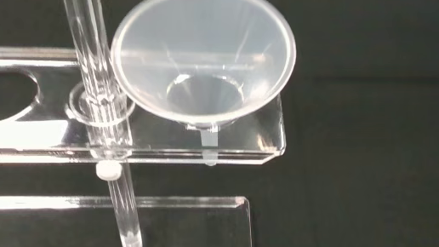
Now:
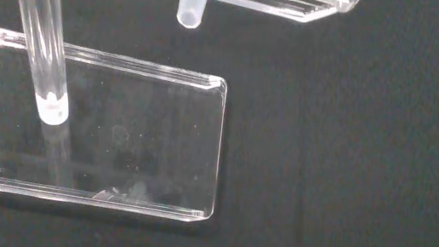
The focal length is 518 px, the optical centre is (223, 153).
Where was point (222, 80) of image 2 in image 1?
[244, 198]
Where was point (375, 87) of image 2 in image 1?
[361, 178]
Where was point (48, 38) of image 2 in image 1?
[125, 197]
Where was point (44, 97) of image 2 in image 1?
[126, 236]
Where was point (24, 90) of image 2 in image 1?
[111, 234]
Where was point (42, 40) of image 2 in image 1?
[122, 199]
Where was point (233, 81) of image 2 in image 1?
[253, 196]
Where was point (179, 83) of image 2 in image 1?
[215, 207]
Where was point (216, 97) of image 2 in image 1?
[242, 211]
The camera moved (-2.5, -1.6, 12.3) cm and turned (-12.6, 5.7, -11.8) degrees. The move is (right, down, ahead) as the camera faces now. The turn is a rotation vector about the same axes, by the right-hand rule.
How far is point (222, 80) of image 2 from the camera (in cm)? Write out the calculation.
Same point in image 1: (244, 198)
Lens distortion: small
Without the rotation = (244, 198) rotated by (12.6, -5.7, 11.8) degrees = (195, 82)
Parallax in x = 195 − 222 = -27 px
Pixels from centre = 195 − 223 = -28 px
Depth = (focal length × move right − pixels from centre × move ahead) / parallax = (518 × (-2.5) − (-28) × 12.3) / (-27) = (-1295 − (-344.4)) / (-27) = -950.6 / (-27) = 35.2 cm
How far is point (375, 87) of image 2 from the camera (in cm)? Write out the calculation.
Same point in image 1: (361, 178)
Lens distortion: small
Without the rotation = (361, 178) rotated by (12.6, -5.7, 11.8) degrees = (312, 87)
Parallax in x = 312 − 375 = -63 px
Pixels from centre = 312 − 223 = 89 px
Depth = (focal length × move right − pixels from centre × move ahead) / parallax = (518 × (-2.5) − 89 × 12.3) / (-63) = (-1295 − 1094.7) / (-63) = -2389.7 / (-63) = 37.9 cm
